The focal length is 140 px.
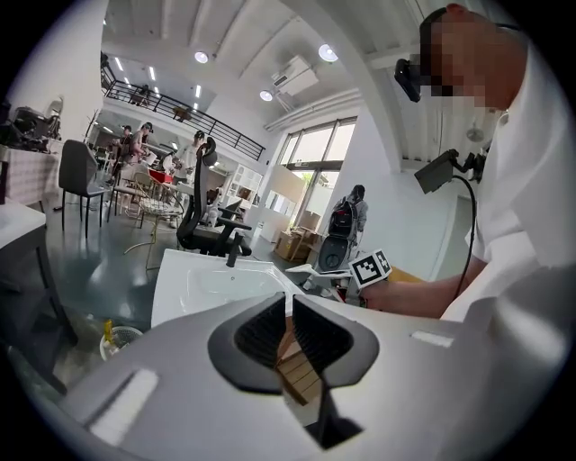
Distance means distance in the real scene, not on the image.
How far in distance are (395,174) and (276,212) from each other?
2821 mm

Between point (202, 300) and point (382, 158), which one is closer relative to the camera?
point (202, 300)

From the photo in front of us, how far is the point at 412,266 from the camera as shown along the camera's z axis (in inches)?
67.46

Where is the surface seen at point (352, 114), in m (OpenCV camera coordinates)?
(2.047, -3.635, 3.332)

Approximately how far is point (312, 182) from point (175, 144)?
608.7cm

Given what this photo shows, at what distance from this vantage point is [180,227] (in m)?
0.871

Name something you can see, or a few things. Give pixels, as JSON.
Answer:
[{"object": "squeegee", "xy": [306, 269]}]

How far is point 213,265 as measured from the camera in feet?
1.895

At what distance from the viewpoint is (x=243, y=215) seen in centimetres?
511.9

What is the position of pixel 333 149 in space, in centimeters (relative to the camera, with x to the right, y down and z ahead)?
(140.3, -244.2, 374.5)

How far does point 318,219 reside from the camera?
10.636 ft

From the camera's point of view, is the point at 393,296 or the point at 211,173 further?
the point at 211,173

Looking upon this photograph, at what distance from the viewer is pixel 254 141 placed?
229.15 inches

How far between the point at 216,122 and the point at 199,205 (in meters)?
6.221

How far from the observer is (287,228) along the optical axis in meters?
3.899

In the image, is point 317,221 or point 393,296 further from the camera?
point 317,221

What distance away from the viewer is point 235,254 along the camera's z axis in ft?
2.082

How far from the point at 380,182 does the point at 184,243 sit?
3169 millimetres
